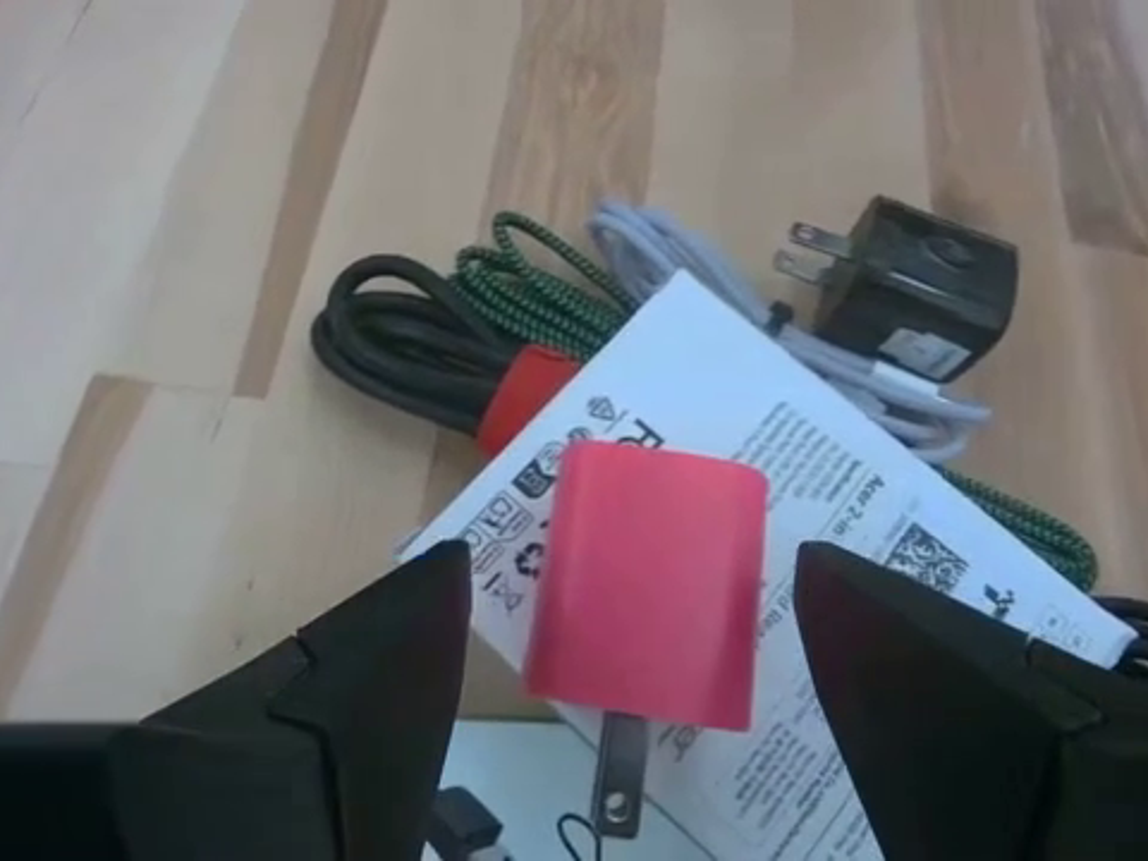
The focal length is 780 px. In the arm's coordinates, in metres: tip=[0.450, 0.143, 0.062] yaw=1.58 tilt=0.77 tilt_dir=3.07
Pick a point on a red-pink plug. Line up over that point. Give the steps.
Red-pink plug: pixel (642, 587)
Spot straight below the gripper: (638, 568)
Gap right in the picture: about 0.001 m
Gap up in the picture: about -0.002 m
Picture right, in the arm's axes = (cos(yaw), sin(yaw)) = (cos(1.58), sin(1.58)) = (-0.009, 1.000)
Picture up, in the arm's axes = (-sin(yaw), cos(yaw)) = (-1.000, -0.009)
Move = gap right * picture right + gap up * picture up = 0.001 * (-0.009, 1.000) + (-0.002) * (-1.000, -0.009) = (0.002, 0.001) m
Target = tip + move = (0.450, 0.143) + (0.002, 0.001) = (0.452, 0.144) m
Length of the move = sqrt(0.002^2 + 0.001^2) = 0.002 m
Lined up before the move (within 0.02 m)? 0.002 < 0.02, so yes
